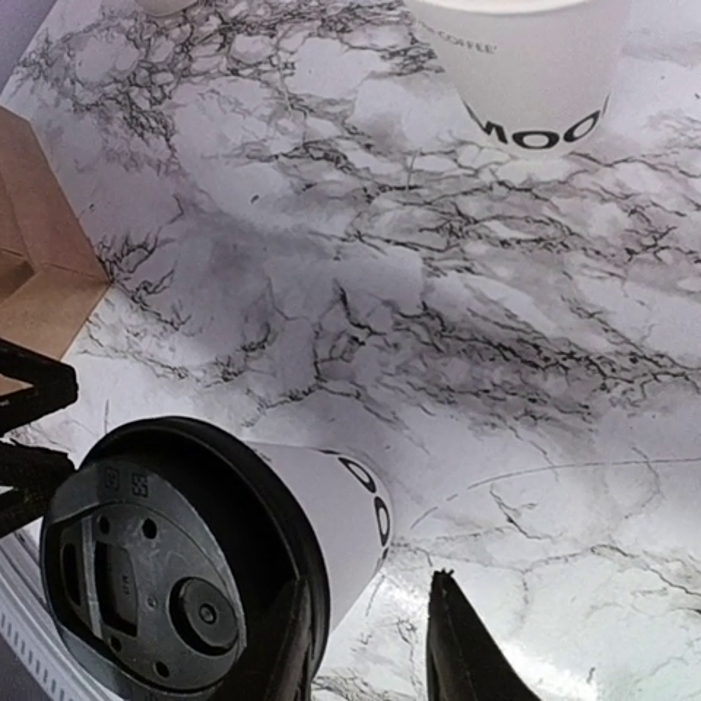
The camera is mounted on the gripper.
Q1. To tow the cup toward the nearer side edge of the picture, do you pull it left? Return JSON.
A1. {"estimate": "no"}

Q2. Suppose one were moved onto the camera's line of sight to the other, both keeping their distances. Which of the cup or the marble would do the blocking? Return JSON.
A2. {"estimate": "the cup"}

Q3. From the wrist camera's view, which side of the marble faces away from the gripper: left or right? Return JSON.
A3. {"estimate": "right"}

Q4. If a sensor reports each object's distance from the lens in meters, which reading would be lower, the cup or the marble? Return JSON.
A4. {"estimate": "the cup"}

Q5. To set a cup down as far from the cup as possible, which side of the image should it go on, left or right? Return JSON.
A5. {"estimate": "left"}

